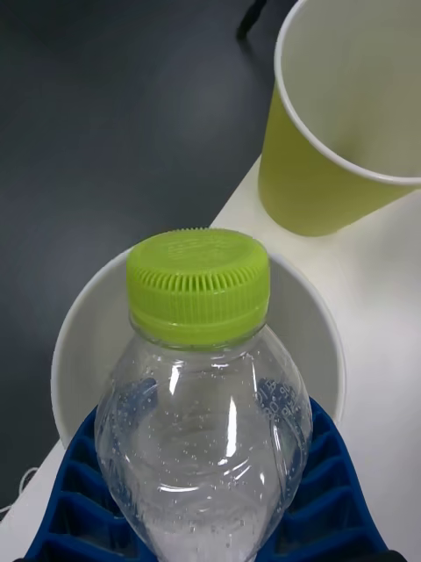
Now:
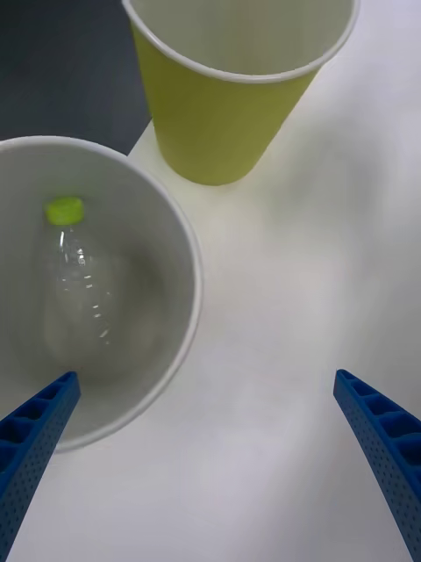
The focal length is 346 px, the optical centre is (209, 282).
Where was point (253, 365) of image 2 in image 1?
hidden
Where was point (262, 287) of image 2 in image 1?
[347, 340]
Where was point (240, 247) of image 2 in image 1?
[328, 298]
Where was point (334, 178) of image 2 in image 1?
out of view
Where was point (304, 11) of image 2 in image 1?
out of view
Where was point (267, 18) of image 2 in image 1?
[392, 90]
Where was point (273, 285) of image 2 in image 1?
[357, 339]
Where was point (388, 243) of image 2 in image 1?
out of view
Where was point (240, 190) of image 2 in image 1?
[332, 240]
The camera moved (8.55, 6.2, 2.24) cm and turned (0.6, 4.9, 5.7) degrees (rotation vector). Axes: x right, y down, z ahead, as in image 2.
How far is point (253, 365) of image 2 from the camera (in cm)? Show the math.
Match in image 1: hidden, so can't triangulate
Estimated depth ≈ 44.9 cm
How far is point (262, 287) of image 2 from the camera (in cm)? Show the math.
Match in image 1: (347, 340)
Lens distortion: small
With the camera's turn undone = (347, 340) rotated by (-0.6, -4.9, -5.7) degrees = (319, 330)
Parallax in x = 319 − 262 = 57 px
Pixels from centre = 319 − 209 = 110 px
Depth = (focal length × move right − pixels from centre × move ahead) / parallax = (346 × 8.55 − 110 × 2.24) / 57 = (2958.3 − 246.4) / 57 = 2711.9 / 57 = 47.6 cm
